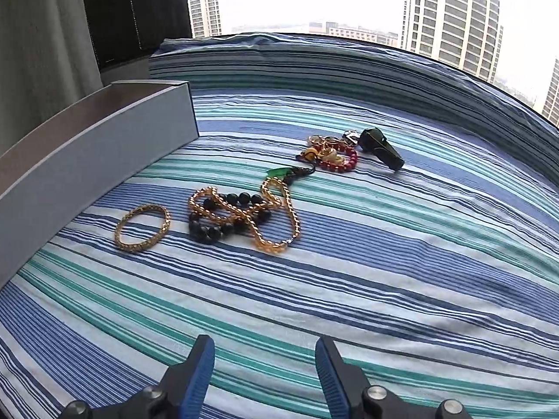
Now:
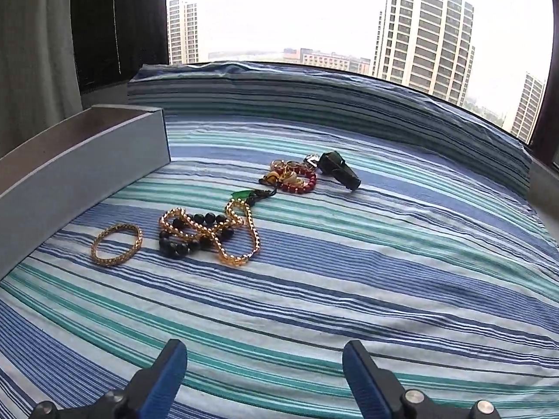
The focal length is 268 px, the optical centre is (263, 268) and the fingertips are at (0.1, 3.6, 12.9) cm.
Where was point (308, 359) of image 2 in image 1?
[351, 361]
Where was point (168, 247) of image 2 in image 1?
[199, 230]
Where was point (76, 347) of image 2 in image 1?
[100, 342]
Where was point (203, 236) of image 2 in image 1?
[237, 219]
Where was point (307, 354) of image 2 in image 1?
[350, 355]
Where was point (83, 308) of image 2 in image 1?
[107, 299]
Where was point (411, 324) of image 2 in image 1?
[457, 324]
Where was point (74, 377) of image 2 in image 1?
[98, 374]
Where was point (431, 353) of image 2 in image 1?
[473, 357]
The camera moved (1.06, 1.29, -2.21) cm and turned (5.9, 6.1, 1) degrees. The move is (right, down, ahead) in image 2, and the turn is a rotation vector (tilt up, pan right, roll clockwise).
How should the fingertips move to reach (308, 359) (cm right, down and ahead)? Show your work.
In image 1: (351, 361)
Lens distortion: small
With the camera's turn undone = (351, 361) rotated by (-5.9, -6.1, -1) degrees = (325, 389)
Disparity in y = 389 - 359 = 30 px
Pixels from centre = 389 - 268 = 121 px
Depth = (focal length · move down - pixels from centre · move ahead) / disparity = (268 · 1.29 - 121 · (-2.21)) / 30 = (345.72 - (-267.41)) / 30 = 613.13 / 30 = 20.4 cm
Right of the camera ≈ 3.5 cm
Down from the camera ≈ 7.3 cm
From the fingertips = (right, down, depth) - fingertips = (3.5, 7.3, 20.4) - (0.1, 3.6, 12.9) = (3.4, 3.7, 7.5) cm
Between the fingers? no
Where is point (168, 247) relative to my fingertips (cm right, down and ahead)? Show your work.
In image 1: (199, 230)
Lens distortion: small
With the camera's turn undone = (199, 230) rotated by (-5.9, -6.1, -1) degrees = (168, 259)
Disparity in y = 259 - 247 = 12 px
Pixels from centre = 259 - 268 = -9 px
Depth = (focal length · move down - pixels from centre · move ahead) / disparity = (268 · 1.29 - (-9) · (-2.21)) / 12 = (345.72 - 19.89) / 12 = 325.83 / 12 = 27.2 cm
Right of the camera ≈ -10.1 cm
Down from the camera ≈ -2.2 cm
From the fingertips = (right, down, depth) - fingertips = (-10.1, -2.2, 27.2) - (0.1, 3.6, 12.9) = (-10.2, -5.8, 14.3) cm
Between the fingers? no
